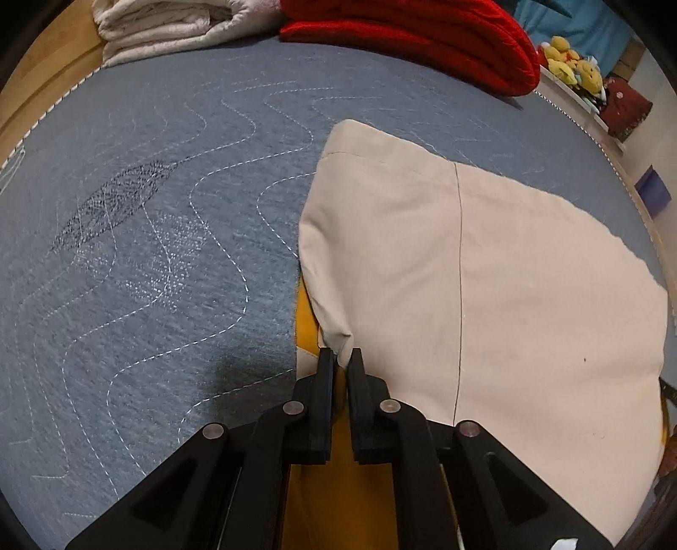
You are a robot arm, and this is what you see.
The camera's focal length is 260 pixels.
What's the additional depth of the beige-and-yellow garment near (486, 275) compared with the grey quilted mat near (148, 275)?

33 mm

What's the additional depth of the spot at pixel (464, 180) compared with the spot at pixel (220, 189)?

38 mm

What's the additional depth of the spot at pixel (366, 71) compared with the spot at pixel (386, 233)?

145 mm

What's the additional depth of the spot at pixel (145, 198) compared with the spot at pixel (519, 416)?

26 mm

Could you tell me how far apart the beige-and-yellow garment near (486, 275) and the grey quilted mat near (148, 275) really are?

224 mm

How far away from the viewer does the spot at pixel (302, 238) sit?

150 mm

